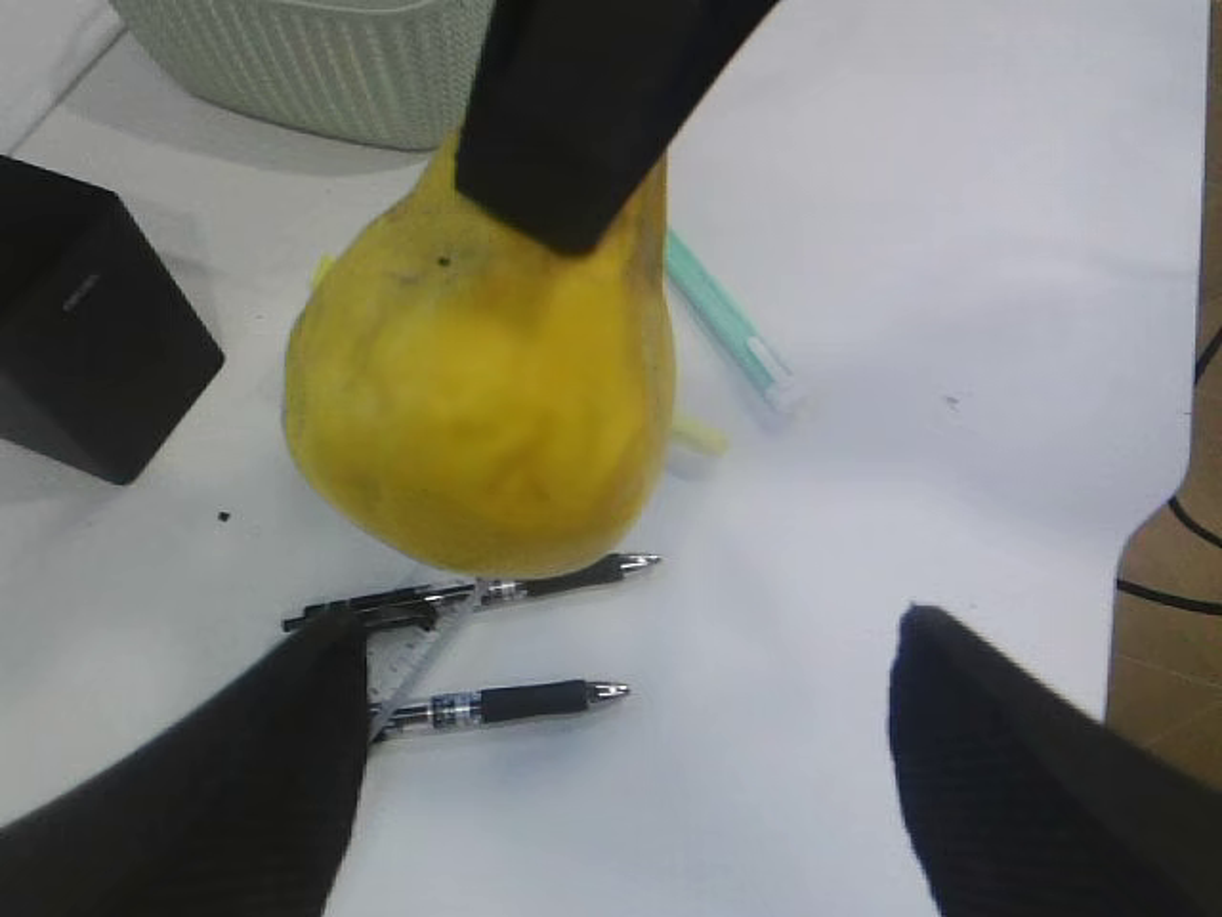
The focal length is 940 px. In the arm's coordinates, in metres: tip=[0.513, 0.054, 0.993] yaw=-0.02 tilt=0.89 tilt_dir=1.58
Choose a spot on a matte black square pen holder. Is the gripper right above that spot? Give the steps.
Matte black square pen holder: at (86, 316)
Where the gripper would land: (641, 861)
Error right in the image: about -0.201 m
Error up in the image: about 0.173 m
Image right, in the arm's axes = (cos(yaw), sin(yaw)) = (cos(-0.02), sin(-0.02)) = (1.000, -0.020)
Image up, in the arm's axes = (-sin(yaw), cos(yaw)) = (0.020, 1.000)
Move = error right * image right + error up * image up = -0.201 * (1.000, -0.020) + 0.173 * (0.020, 1.000) = (-0.198, 0.177) m
New position = tip + move = (0.513, 0.054) + (-0.198, 0.177) = (0.315, 0.231) m
Length of the move = sqrt((-0.198)^2 + 0.177^2) = 0.266 m
Lined up (within 0.02 m)? 0.266 >= 0.02, so no
